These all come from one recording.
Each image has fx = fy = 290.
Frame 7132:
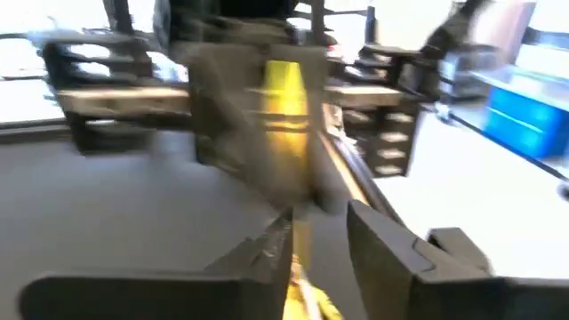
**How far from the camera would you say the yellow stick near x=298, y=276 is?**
Approx. 25 cm.

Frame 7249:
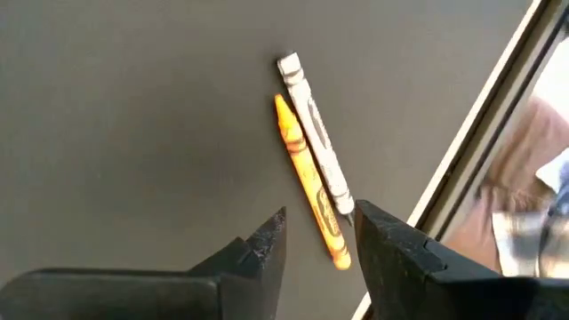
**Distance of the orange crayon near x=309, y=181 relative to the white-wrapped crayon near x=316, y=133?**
Approx. 2 cm.

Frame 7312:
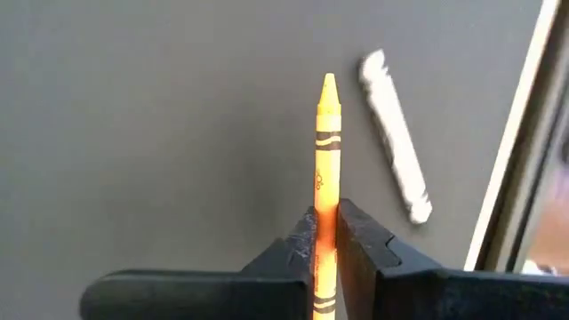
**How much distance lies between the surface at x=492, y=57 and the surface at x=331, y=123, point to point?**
Approx. 11 cm.

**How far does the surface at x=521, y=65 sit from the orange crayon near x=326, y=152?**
Approx. 13 cm.

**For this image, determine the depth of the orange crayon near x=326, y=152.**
Approx. 9 cm.

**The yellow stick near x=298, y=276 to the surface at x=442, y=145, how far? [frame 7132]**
Approx. 222 cm.

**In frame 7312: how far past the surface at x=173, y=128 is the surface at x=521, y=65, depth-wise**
Approx. 4 cm.

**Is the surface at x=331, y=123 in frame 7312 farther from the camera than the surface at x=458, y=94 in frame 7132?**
No.

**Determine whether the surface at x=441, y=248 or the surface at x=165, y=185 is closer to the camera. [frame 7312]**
The surface at x=165, y=185.

